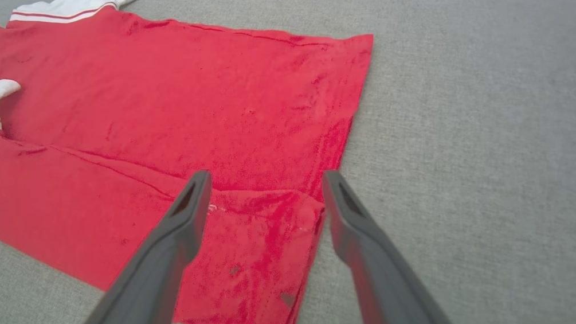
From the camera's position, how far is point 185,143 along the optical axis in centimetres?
20.9

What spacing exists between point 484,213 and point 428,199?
1.26 inches

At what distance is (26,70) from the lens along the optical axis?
27.4 centimetres

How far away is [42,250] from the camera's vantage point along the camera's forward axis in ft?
0.60

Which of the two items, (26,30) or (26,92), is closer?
(26,92)

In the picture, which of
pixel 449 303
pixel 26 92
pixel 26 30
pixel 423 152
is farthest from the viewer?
pixel 26 30

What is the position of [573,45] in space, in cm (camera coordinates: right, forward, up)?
(24.0, 24.2, 9.8)

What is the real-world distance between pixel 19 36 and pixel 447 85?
47.4cm

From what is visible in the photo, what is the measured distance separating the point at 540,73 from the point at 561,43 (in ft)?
0.16

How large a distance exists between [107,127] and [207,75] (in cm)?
9.6

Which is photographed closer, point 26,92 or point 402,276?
point 402,276

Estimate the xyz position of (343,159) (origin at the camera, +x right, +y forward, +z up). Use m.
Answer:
(0.038, 0.197, 0.002)

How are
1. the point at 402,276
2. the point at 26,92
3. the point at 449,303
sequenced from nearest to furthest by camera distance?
the point at 402,276 → the point at 449,303 → the point at 26,92

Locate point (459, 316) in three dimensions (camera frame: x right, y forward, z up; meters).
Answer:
(0.091, 0.154, -0.083)

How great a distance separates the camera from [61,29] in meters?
0.31

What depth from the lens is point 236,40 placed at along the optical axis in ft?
0.87

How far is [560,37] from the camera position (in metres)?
0.25

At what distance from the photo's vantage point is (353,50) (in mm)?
242

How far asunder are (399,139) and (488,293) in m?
0.10

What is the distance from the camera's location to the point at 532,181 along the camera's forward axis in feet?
0.61

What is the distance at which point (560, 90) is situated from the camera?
8.54 inches

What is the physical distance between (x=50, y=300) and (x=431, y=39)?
35.6cm
